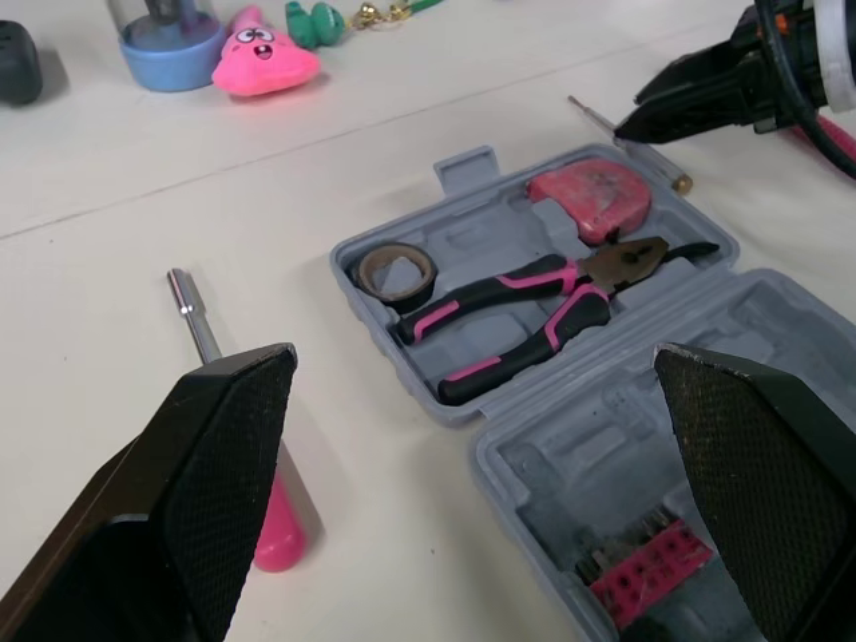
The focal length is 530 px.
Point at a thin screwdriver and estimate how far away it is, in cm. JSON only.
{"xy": [678, 181], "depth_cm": 33.6}
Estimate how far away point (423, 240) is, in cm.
30.1
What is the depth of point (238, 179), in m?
0.35
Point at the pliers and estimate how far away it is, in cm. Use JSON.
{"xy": [590, 281], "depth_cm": 27.7}
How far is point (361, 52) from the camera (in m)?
0.45
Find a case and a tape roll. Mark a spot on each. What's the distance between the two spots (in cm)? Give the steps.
Case: pixel (578, 455), depth ≈ 22.2 cm
Tape roll: pixel (381, 260), depth ≈ 29.0 cm
Difference across the image ≈ 12.6 cm
Depth difference = 29.0 - 22.2 = 6.8 cm
Distance = sqrt(difference across the image^2 + depth difference^2) = sqrt(12.6^2 + 6.8^2) = 14.3 cm
